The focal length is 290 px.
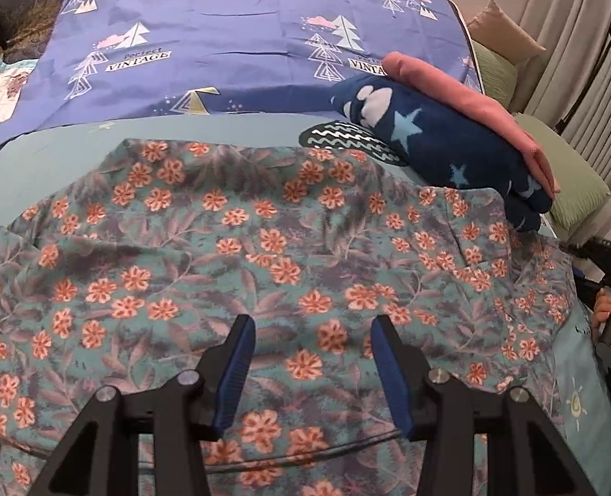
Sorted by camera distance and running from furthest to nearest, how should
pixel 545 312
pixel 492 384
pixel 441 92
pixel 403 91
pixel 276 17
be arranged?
pixel 276 17
pixel 403 91
pixel 441 92
pixel 545 312
pixel 492 384

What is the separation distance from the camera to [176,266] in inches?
6.68

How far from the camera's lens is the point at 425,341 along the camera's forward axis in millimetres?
165

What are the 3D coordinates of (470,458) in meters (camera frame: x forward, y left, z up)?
(0.043, -0.036, -0.046)

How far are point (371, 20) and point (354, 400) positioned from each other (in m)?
1.006

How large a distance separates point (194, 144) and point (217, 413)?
0.201 metres

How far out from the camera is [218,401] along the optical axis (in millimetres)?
68

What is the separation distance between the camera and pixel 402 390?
7.3cm

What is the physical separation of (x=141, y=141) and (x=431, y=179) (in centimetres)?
29.2

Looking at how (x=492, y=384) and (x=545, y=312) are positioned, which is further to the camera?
(x=545, y=312)

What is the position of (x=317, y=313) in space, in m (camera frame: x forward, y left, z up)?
(0.165, -0.007, -0.038)

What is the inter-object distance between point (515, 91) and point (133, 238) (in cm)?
170.9

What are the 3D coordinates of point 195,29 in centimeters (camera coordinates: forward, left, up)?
(54.7, 28.8, 56.7)

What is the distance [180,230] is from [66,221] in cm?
10.2

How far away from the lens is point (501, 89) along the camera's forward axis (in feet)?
3.080

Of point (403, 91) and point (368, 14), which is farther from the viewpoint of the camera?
point (368, 14)

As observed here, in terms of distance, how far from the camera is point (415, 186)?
0.266 metres

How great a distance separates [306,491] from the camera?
0.099 metres

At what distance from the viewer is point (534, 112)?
974 mm

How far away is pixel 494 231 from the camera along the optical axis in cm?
22.1

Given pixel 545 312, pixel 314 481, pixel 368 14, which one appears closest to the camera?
pixel 314 481

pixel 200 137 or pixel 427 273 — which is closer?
pixel 427 273

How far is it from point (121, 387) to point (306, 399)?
98mm
